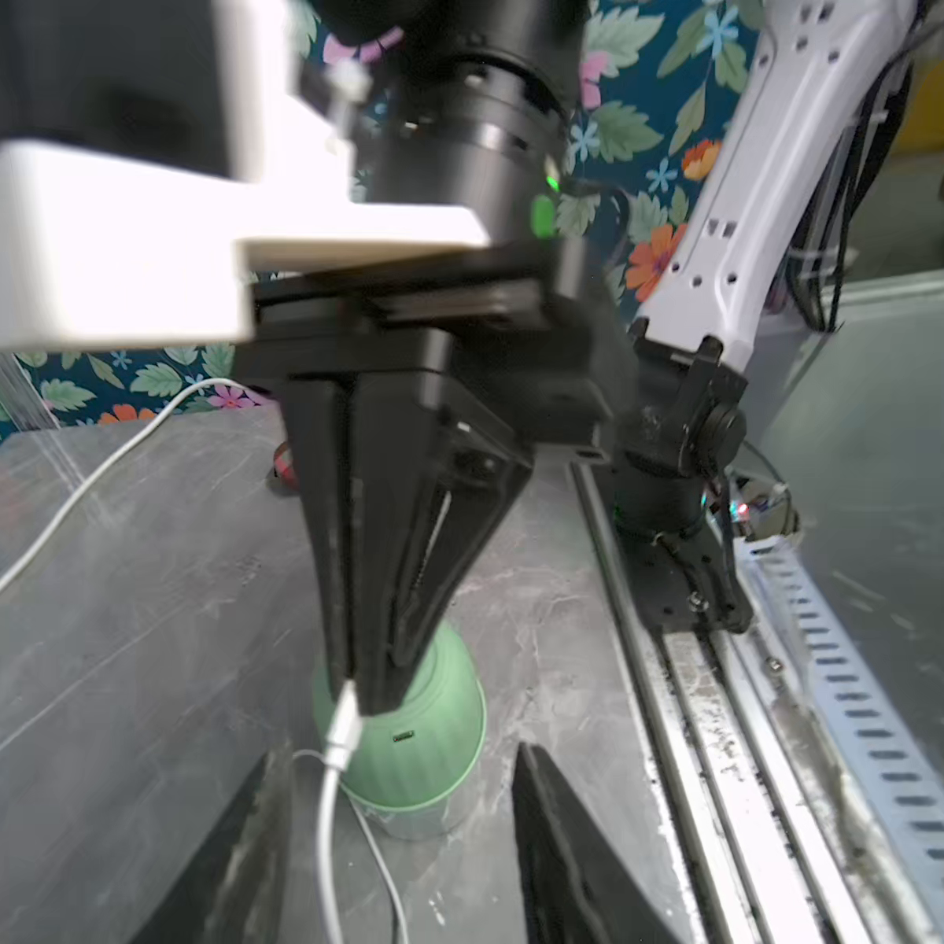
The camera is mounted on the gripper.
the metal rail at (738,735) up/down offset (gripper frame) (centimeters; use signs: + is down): 19
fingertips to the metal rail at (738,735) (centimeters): 31
